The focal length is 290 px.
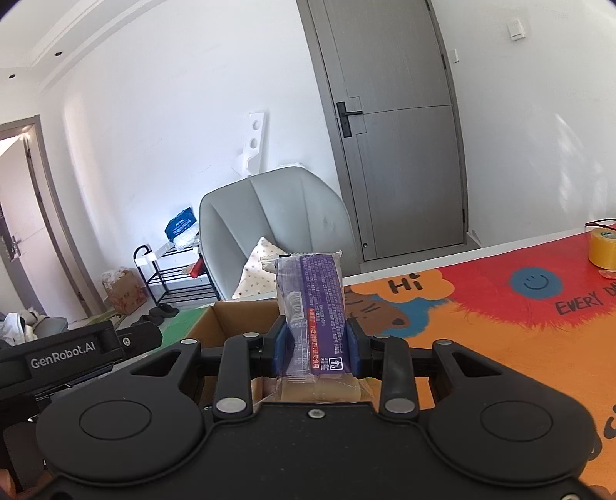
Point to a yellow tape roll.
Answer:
(603,248)

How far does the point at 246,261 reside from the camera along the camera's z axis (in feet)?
2.799

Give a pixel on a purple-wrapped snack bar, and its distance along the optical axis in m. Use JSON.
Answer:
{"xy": [321, 312], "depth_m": 0.130}

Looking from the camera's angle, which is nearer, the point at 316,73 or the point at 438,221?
the point at 316,73

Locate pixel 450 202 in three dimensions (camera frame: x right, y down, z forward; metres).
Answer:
(0.948, -0.365, 1.872)

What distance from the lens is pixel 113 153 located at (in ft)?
5.861

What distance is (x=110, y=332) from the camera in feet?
0.376

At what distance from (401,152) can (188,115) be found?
1.469 metres

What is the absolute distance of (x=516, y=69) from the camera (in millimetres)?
824

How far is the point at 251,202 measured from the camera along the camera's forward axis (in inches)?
35.28

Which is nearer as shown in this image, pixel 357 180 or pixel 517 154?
pixel 517 154

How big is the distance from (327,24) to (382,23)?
0.352m

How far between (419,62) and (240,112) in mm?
1220

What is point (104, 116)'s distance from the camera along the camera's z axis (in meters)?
1.651

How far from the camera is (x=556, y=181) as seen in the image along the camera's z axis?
2.696 ft

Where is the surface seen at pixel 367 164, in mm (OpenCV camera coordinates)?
(332, -581, 1791)

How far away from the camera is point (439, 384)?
2.94 inches

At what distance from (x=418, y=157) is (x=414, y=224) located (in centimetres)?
47.0

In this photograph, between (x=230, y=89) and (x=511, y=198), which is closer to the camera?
(x=511, y=198)

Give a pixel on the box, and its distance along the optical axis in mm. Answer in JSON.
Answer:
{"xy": [230, 321], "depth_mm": 318}
